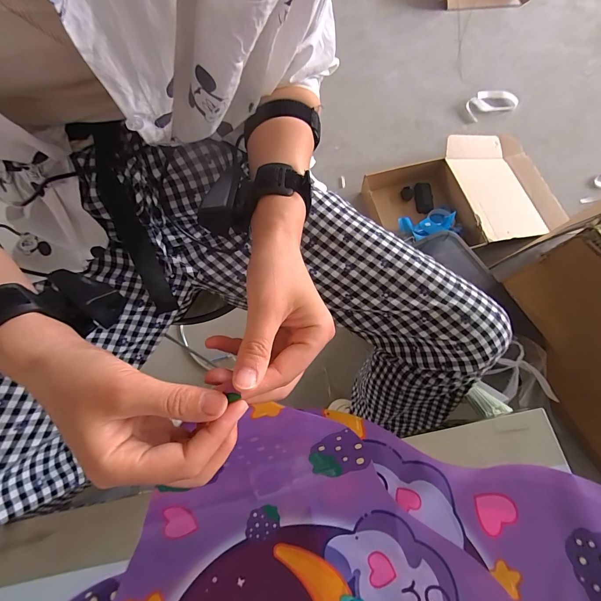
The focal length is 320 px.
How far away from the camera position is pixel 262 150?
0.980 feet

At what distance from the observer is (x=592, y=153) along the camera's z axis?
1.023 metres

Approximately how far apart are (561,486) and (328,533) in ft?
0.899

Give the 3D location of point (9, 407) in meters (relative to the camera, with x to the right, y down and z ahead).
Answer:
(-0.325, 0.119, 0.357)

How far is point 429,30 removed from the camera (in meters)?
1.325

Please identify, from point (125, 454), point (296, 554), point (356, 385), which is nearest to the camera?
point (125, 454)

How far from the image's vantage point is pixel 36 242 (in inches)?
15.05

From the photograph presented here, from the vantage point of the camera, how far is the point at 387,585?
346 millimetres

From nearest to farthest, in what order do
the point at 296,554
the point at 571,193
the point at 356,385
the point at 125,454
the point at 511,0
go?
the point at 125,454, the point at 296,554, the point at 356,385, the point at 571,193, the point at 511,0

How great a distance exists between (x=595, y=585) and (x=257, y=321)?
0.464 m

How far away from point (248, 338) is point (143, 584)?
36.0 cm

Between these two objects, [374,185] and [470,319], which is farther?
[374,185]

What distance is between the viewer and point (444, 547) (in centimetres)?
35.6

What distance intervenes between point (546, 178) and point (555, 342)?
2.351 feet

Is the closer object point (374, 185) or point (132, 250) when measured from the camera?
point (132, 250)

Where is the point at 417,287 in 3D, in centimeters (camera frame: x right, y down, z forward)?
(14.1, -1.6, 38.4)

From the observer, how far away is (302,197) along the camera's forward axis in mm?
271

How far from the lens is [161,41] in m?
0.188

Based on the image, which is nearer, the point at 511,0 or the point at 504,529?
the point at 504,529

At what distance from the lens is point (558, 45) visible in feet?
4.203

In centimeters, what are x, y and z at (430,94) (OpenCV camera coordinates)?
(49.0, -77.4, 120.2)

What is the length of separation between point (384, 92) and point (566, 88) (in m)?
0.664

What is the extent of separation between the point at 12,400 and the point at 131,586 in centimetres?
24.6
